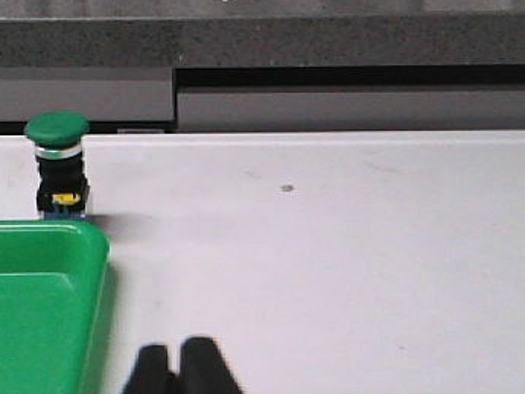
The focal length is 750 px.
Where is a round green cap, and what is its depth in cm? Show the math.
Location: (60, 128)
Opposite edges: (26, 129), (87, 129)
Size in pixels = 87 − 26 = 61 px
True size ≈ 3.6 cm
Depth = focal length × true size ÷ size in pixels = 750 × 3.6 ÷ 61 = 44.3 cm
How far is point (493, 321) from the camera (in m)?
0.394
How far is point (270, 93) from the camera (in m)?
0.598
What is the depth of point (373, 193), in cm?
51.3
